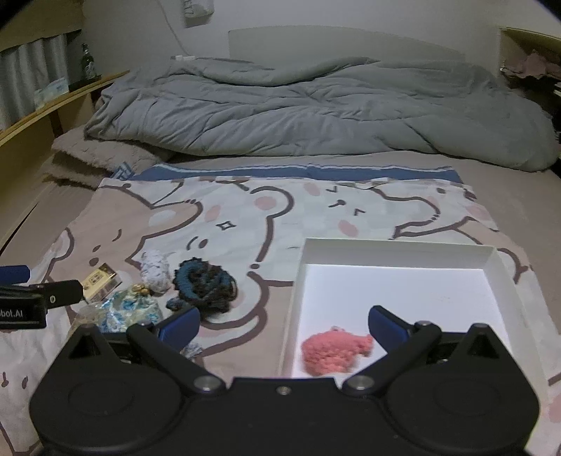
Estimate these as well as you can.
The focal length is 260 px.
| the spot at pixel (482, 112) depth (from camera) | 26.7 inches. |
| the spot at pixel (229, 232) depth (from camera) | 17.8 inches. |
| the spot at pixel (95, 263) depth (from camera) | 15.9 inches. |
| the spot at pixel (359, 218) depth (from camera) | 18.6 inches. |
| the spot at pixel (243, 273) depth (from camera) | 15.2 inches. |
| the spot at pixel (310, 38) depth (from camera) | 34.5 inches. |
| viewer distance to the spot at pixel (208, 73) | 31.4 inches. |
